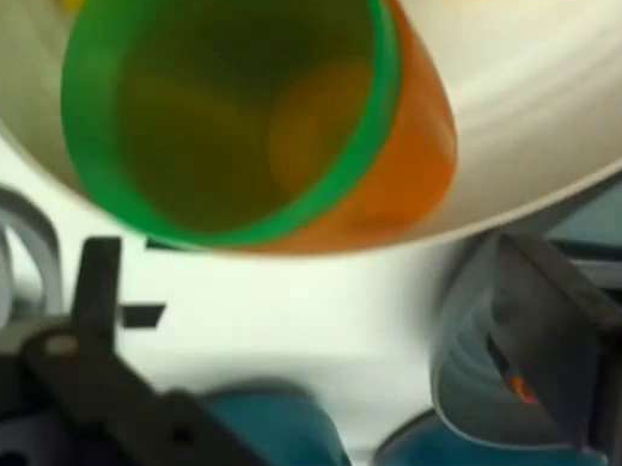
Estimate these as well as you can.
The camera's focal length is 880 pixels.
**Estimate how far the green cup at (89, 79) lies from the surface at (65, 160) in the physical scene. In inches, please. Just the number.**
2.3

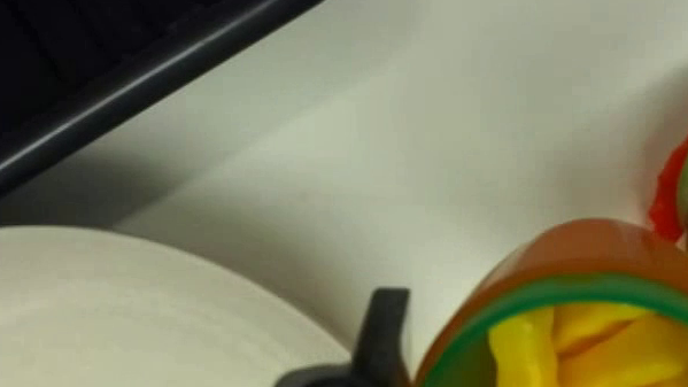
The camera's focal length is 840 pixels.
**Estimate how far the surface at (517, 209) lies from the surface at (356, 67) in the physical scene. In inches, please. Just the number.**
2.7

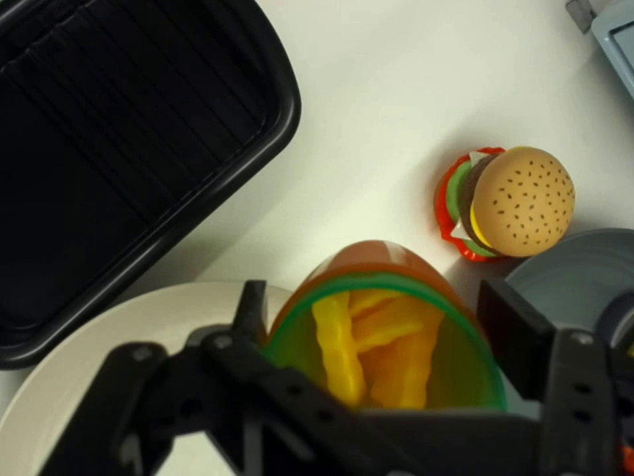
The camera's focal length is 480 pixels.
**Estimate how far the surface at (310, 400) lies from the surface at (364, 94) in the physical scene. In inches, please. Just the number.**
10.5

